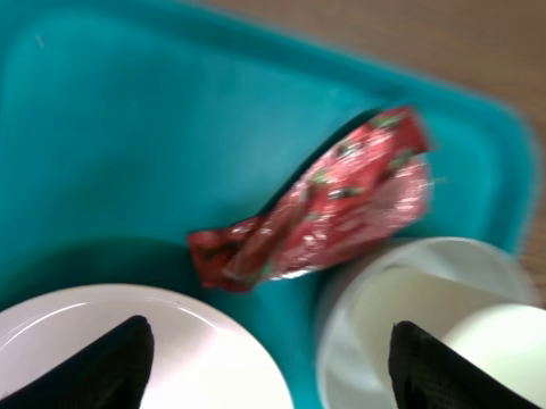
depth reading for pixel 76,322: 18.4cm.
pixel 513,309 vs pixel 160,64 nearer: Pixel 513,309.
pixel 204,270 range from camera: 18.8cm.
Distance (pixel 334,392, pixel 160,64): 18.3cm.
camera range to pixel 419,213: 18.2cm.
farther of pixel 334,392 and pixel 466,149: Pixel 466,149.
